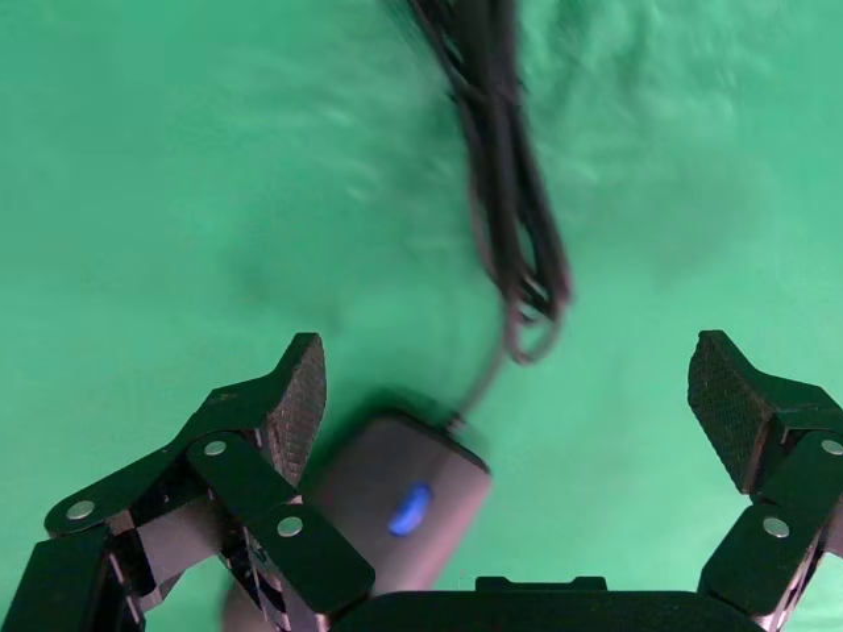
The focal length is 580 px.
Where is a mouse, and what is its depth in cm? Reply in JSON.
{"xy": [398, 493], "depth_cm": 17.9}
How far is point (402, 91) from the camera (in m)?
0.14
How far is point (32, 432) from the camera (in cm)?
16.0
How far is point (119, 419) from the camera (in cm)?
16.4
